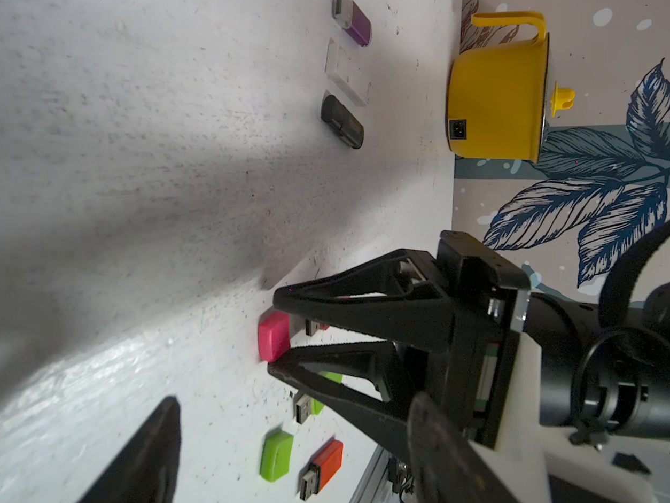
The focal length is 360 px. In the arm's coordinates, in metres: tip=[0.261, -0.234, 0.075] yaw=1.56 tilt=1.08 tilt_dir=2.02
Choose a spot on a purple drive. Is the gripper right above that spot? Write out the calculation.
Purple drive: pixel (355, 20)
Spot straight below the gripper: (144, 353)
Offset right in the image ~ 0.153 m
Offset up in the image ~ 0.155 m
Image right, in the arm's axes = (cos(yaw), sin(yaw)) = (cos(1.56), sin(1.56)) = (0.011, 1.000)
Image up, in the arm's axes = (-sin(yaw), cos(yaw)) = (-1.000, 0.011)
Move = offset right * image right + offset up * image up = 0.153 * (0.011, 1.000) + 0.155 * (-1.000, 0.011) = (-0.153, 0.155) m
Target = tip + move = (0.261, -0.234) + (-0.153, 0.155) = (0.108, -0.079) m
Length of the move = sqrt((-0.153)**2 + 0.155**2) = 0.218 m
Lined up (within 0.02 m)? 0.218 >= 0.02, so no
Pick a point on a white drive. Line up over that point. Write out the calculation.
White drive: pixel (343, 72)
Spot straight below the gripper: (144, 353)
Offset right in the image ~ 0.137 m
Offset up in the image ~ 0.118 m
Image right, in the arm's axes = (cos(yaw), sin(yaw)) = (cos(1.56), sin(1.56)) = (0.011, 1.000)
Image up, in the arm's axes = (-sin(yaw), cos(yaw)) = (-1.000, 0.011)
Move = offset right * image right + offset up * image up = 0.137 * (0.011, 1.000) + 0.118 * (-1.000, 0.011) = (-0.116, 0.138) m
Target = tip + move = (0.261, -0.234) + (-0.116, 0.138) = (0.145, -0.096) m
Length of the move = sqrt((-0.116)**2 + 0.138**2) = 0.180 m
Already lined up (within 0.02 m)? 0.180 >= 0.02, so no
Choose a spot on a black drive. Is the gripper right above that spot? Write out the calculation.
Black drive: pixel (341, 123)
Spot straight below the gripper: (144, 353)
Offset right in the image ~ 0.136 m
Offset up in the image ~ 0.089 m
Image right, in the arm's axes = (cos(yaw), sin(yaw)) = (cos(1.56), sin(1.56)) = (0.011, 1.000)
Image up, in the arm's axes = (-sin(yaw), cos(yaw)) = (-1.000, 0.011)
Move = offset right * image right + offset up * image up = 0.136 * (0.011, 1.000) + 0.089 * (-1.000, 0.011) = (-0.088, 0.137) m
Target = tip + move = (0.261, -0.234) + (-0.088, 0.137) = (0.173, -0.097) m
Length of the move = sqrt((-0.088)**2 + 0.137**2) = 0.163 m
Lined up (within 0.02 m)? 0.163 >= 0.02, so no
